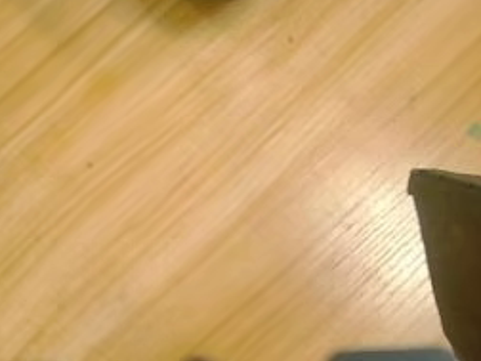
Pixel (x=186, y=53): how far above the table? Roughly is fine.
~0 cm

